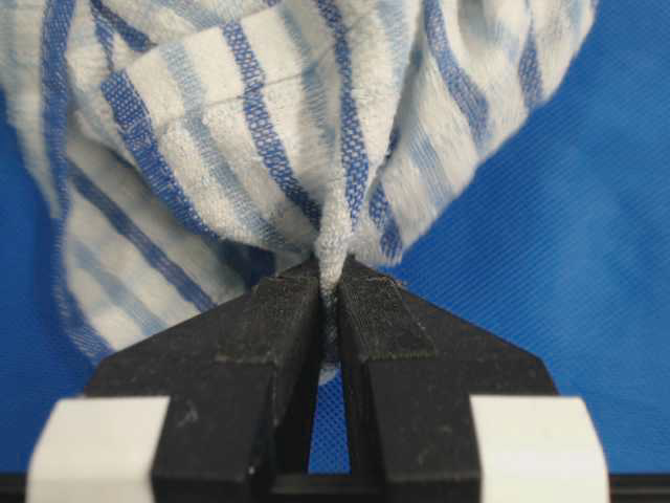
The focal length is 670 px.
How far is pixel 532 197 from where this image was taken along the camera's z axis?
0.544 ft

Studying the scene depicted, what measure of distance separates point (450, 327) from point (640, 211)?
0.087m

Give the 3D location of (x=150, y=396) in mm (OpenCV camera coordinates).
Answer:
(-20, 18, 79)

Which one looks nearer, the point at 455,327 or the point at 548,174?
the point at 455,327

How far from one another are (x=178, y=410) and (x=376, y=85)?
76mm

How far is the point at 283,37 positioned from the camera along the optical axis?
0.140 m

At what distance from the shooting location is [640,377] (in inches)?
6.26

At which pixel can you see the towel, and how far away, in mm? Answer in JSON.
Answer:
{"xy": [261, 135], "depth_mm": 138}

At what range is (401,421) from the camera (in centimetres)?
7.5

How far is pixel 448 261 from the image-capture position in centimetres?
16.5

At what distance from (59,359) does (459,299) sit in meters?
0.101

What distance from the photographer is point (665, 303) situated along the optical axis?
6.23 inches

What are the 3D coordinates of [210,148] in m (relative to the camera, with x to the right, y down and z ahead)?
(-0.023, -0.020, 0.138)

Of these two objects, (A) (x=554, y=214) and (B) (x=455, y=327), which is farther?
(A) (x=554, y=214)

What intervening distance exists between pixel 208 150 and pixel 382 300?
0.169 ft

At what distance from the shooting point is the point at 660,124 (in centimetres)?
16.4

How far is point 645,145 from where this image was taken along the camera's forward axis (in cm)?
16.4
